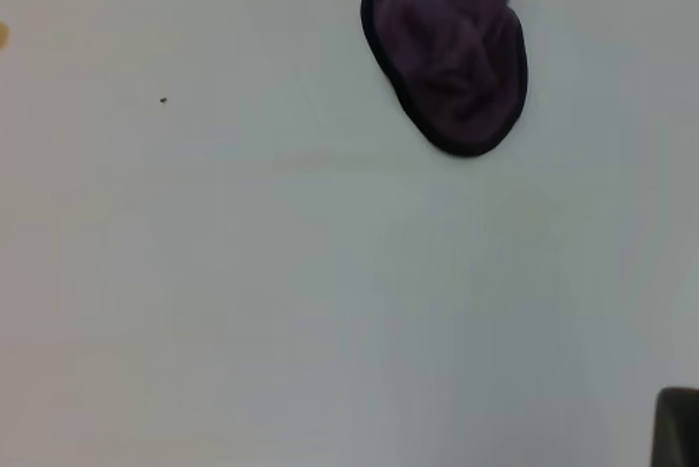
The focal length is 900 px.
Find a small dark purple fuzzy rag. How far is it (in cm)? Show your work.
Position in the image: (440, 25)
Opposite edges: (361, 19), (525, 75)
Apparent size = √((525 - 361)² + (75 - 19)²) = 173 px
Real size ≈ 12.1 cm
Depth = focal length · real size / apparent size = 900 · 12.1 / 173 = 62.9 cm
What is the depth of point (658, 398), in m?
0.50
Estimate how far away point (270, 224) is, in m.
0.54
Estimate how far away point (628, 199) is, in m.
0.57
